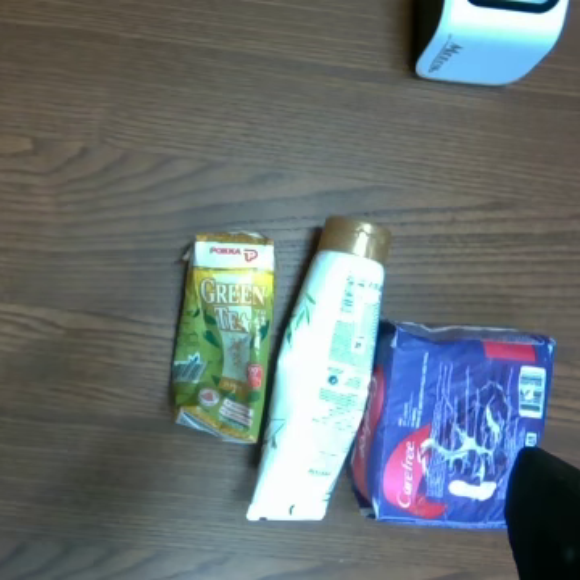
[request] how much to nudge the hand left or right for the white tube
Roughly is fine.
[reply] Right 3 in
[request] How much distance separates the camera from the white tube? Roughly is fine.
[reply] 14 in
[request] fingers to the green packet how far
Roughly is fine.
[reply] 10 in
